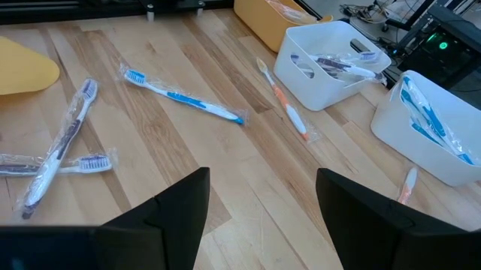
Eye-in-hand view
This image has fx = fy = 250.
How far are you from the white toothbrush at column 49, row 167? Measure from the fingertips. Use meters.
Around 0.243m to the white toothbrush at column 49, row 167.
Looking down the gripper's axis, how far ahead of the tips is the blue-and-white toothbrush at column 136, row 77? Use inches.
Something like 10.1in.
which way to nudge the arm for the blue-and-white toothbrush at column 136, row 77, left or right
Left, that's it.
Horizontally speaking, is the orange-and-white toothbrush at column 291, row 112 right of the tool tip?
Yep
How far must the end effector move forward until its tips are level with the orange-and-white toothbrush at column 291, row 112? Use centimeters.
Around 30.0cm to go.
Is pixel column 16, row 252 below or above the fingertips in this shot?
In the shot, pixel column 16, row 252 is below the fingertips.
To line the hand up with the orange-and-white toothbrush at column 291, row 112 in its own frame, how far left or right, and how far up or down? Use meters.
The gripper should go 0.073m right and 0.050m down.
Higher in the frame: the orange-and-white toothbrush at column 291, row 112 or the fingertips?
In the frame, the orange-and-white toothbrush at column 291, row 112 appears higher than the fingertips.
